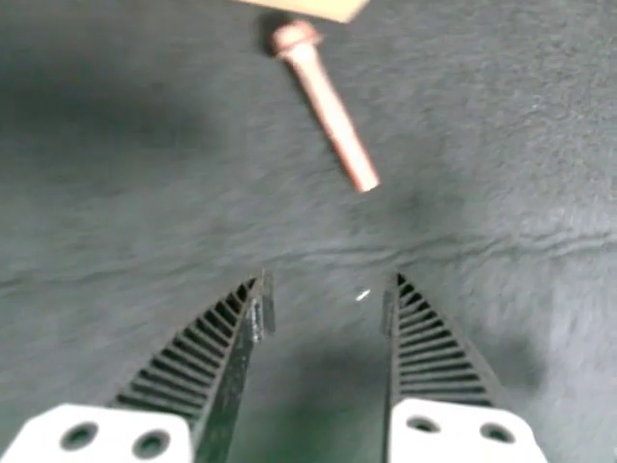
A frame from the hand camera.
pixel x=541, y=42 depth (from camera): 19.9 centimeters
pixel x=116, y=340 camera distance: 20.6 centimeters
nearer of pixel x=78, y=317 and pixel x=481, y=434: pixel x=481, y=434
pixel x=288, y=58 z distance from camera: 18.4 centimeters
